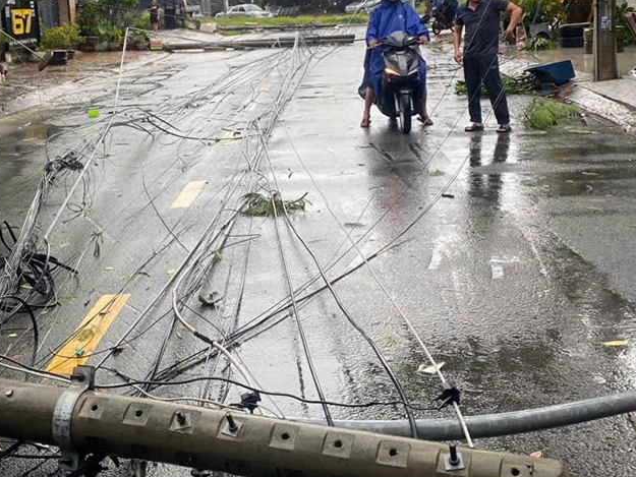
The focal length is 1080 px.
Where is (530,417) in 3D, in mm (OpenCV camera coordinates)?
(756, 640, 3956)

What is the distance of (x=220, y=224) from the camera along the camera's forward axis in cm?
872

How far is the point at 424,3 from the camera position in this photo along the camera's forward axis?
5391 cm

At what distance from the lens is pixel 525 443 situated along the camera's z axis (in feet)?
14.6

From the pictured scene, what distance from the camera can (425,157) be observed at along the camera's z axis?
38.8 feet

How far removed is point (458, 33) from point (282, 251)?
21.0ft

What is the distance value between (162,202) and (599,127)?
21.6 feet

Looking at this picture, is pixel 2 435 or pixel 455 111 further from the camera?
pixel 455 111

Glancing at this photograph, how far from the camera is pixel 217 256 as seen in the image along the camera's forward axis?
760cm

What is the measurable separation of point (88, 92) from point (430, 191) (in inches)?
583

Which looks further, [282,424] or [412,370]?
[412,370]

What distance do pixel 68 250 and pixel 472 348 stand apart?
142 inches

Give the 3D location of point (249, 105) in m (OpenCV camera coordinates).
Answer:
(-1.14, -2.22, 18.07)

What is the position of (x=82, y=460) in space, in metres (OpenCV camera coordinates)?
(-0.85, 0.81, 3.88)

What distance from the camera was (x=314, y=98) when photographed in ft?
62.7

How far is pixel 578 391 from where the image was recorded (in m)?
5.05

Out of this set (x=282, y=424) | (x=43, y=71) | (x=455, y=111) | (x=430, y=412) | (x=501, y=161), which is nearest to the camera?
(x=282, y=424)

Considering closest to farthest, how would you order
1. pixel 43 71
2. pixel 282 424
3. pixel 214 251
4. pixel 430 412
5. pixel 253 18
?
1. pixel 282 424
2. pixel 430 412
3. pixel 214 251
4. pixel 43 71
5. pixel 253 18

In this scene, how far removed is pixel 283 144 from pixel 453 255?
6.06 metres

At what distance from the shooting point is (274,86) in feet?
69.8

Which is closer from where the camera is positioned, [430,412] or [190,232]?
[430,412]

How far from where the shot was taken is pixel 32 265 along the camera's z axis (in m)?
6.74

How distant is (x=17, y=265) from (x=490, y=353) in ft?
9.80
